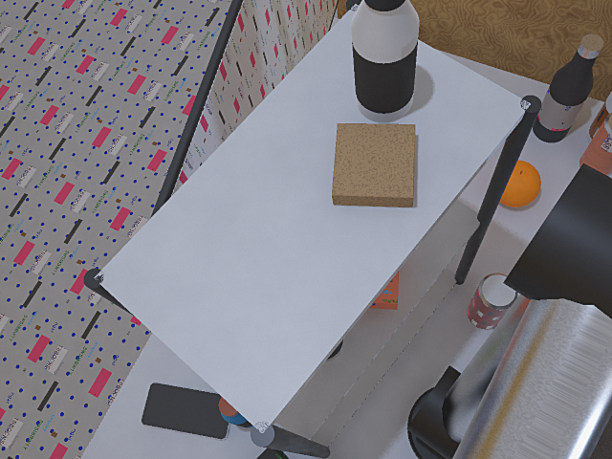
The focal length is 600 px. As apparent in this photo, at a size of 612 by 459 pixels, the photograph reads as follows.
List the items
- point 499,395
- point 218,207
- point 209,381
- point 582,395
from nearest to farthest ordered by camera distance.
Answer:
point 582,395 < point 499,395 < point 209,381 < point 218,207

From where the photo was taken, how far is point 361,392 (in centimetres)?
92.0

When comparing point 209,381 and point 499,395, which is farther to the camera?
point 209,381

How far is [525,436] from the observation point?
37.4cm

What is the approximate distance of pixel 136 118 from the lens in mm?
2230

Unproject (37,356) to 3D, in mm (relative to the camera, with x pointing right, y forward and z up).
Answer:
(-863, 1931, -407)

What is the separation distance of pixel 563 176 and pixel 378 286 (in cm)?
69.2

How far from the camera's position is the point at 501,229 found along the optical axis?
1004mm

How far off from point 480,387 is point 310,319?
21.5cm

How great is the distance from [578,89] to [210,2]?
71.60 inches

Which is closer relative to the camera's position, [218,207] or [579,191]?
[579,191]

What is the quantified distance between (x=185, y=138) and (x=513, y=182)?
59.1 centimetres

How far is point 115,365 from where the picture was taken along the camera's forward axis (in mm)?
1890

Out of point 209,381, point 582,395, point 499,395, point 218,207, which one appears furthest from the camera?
point 218,207

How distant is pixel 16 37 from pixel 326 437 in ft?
7.36

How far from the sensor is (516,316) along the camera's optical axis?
47.4 centimetres

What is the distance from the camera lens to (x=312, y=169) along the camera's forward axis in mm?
510

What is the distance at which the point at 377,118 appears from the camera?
0.51 m

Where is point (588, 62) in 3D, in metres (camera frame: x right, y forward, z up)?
(0.408, 0.867, 0.241)

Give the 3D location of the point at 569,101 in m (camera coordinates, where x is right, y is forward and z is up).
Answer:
(0.410, 0.934, 0.199)

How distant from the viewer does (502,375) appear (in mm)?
400

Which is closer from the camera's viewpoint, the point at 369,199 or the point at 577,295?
the point at 577,295

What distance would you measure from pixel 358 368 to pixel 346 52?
352 mm
